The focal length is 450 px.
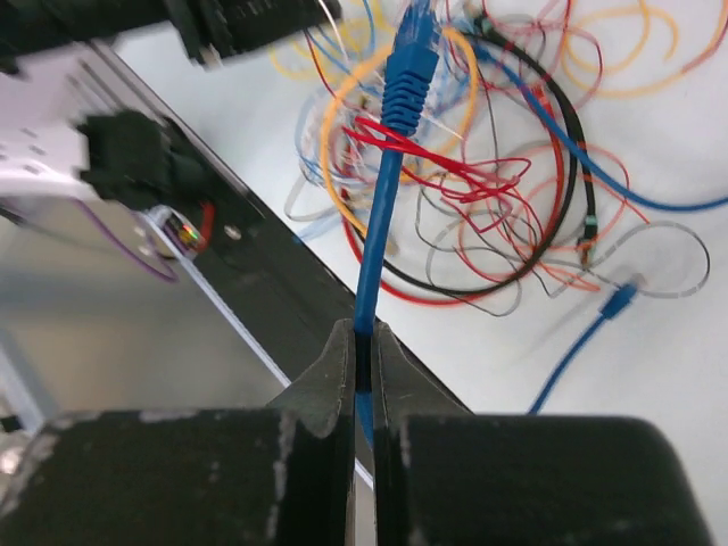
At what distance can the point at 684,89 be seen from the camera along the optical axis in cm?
36.3

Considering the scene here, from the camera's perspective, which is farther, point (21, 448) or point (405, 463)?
point (21, 448)

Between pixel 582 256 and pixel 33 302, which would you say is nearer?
pixel 582 256

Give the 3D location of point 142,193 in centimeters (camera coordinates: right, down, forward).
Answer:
(-22.3, -8.1, 43.6)

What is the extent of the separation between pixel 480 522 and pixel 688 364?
412 millimetres

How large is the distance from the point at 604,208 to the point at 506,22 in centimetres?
20.1

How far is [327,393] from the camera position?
84 millimetres

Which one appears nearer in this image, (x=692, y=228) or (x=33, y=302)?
(x=692, y=228)

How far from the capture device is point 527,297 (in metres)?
0.401

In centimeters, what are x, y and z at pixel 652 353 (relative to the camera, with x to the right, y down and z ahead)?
(23.3, 6.4, 36.3)

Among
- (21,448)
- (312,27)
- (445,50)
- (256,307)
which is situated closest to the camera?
(312,27)

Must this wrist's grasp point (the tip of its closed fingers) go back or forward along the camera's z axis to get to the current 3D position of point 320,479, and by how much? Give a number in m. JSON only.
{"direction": "back", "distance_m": 0.099}

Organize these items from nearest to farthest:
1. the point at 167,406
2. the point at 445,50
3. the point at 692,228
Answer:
the point at 692,228 < the point at 445,50 < the point at 167,406

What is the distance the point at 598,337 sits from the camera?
1.240 ft

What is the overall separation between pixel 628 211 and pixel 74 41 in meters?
0.411

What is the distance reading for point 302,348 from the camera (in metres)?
0.481

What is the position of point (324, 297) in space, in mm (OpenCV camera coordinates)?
(-47, 23, 476)

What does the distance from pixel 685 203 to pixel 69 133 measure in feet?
1.778

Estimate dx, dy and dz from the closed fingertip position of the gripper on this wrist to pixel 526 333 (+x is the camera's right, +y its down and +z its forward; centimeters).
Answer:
(14.3, 3.5, 25.0)

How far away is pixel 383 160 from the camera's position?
0.118m

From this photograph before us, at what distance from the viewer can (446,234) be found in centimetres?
43.0

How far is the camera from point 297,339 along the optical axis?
1.586ft

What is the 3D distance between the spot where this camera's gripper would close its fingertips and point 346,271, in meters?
0.322

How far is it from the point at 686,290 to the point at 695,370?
6.4cm

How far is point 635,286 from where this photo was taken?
1.205 feet

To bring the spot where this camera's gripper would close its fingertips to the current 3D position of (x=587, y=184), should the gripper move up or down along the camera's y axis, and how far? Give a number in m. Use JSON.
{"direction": "up", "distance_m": 0.095}

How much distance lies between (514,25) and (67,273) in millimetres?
661
